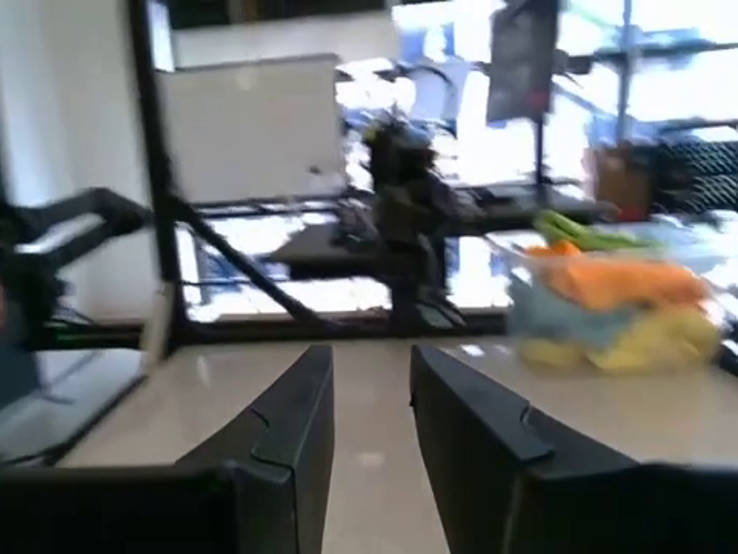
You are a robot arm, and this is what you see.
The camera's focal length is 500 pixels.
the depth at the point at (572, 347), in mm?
approximately 614 mm
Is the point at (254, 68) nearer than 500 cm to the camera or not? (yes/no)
yes
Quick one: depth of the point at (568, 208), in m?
approximately 1.087 m
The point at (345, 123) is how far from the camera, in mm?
approximately 3024 mm
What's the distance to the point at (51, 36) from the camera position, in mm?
approximately 2524 mm
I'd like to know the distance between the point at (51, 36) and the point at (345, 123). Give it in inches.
approximately 65.2 in
